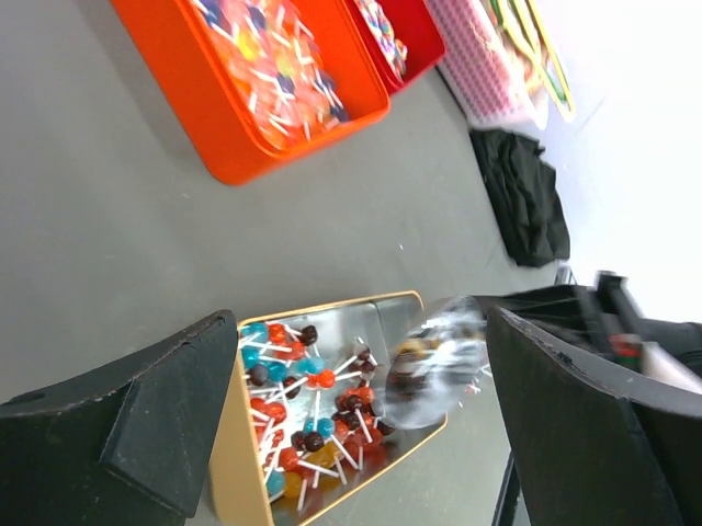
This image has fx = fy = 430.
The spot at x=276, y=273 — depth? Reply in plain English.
Roughly 12.8 inches from the viewpoint.
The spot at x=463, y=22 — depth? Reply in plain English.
Roughly 22.7 inches from the viewpoint.
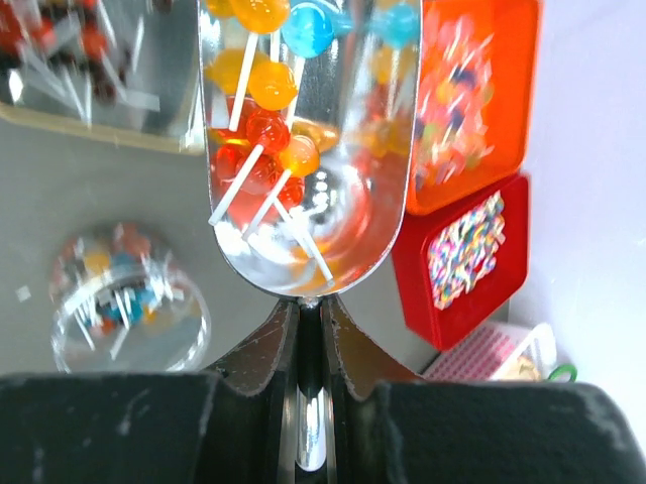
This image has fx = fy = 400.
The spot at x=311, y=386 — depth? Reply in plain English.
Roughly 3.9 inches from the viewpoint.
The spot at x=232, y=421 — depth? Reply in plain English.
Roughly 1.2 inches from the viewpoint.
